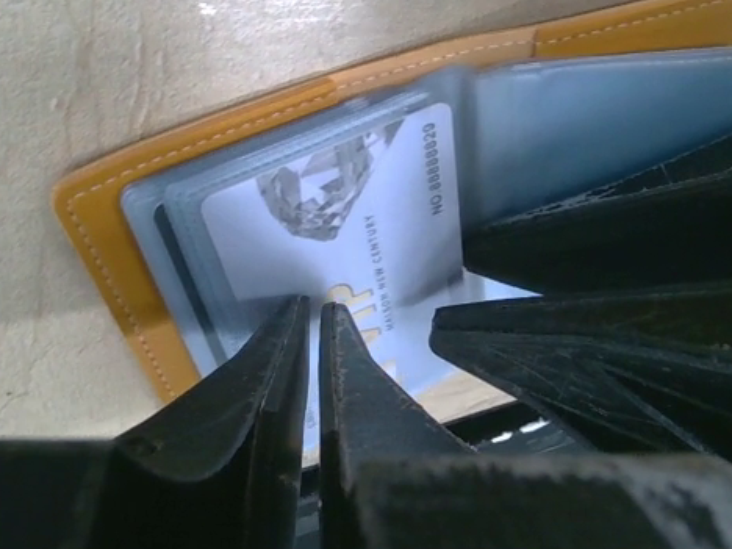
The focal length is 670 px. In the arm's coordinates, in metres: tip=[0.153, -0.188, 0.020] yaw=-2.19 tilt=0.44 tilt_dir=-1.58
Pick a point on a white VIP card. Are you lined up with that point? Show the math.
White VIP card: at (332, 229)
Spot straight below the gripper: (291, 269)
Error right in the image ≈ 0.005 m
Error up in the image ≈ 0.021 m
Image right, in the arm's axes = (cos(yaw), sin(yaw)) = (cos(-2.19), sin(-2.19)) = (-0.580, -0.814)
Image up, in the arm's axes = (-sin(yaw), cos(yaw)) = (0.814, -0.580)
Move = error right * image right + error up * image up = 0.005 * (-0.580, -0.814) + 0.021 * (0.814, -0.580) = (0.014, -0.016) m
Goal = tip + move = (0.153, -0.188) + (0.014, -0.016) = (0.167, -0.204) m
Length of the move = sqrt(0.014^2 + (-0.016)^2) = 0.021 m
Lined up (within 0.02 m)? 0.021 >= 0.02, so no
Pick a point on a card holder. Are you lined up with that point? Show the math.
Card holder: at (723, 13)
Spot straight below the gripper: (291, 269)
Error right in the image ≈ 0.098 m
Error up in the image ≈ 0.057 m
Image right, in the arm's axes = (cos(yaw), sin(yaw)) = (cos(-2.19), sin(-2.19)) = (-0.580, -0.814)
Image up, in the arm's axes = (-sin(yaw), cos(yaw)) = (0.814, -0.580)
Move = error right * image right + error up * image up = 0.098 * (-0.580, -0.814) + 0.057 * (0.814, -0.580) = (-0.010, -0.113) m
Goal = tip + move = (0.153, -0.188) + (-0.010, -0.113) = (0.143, -0.301) m
Length of the move = sqrt((-0.010)^2 + (-0.113)^2) = 0.113 m
Lined up (within 0.02 m)? 0.113 >= 0.02, so no
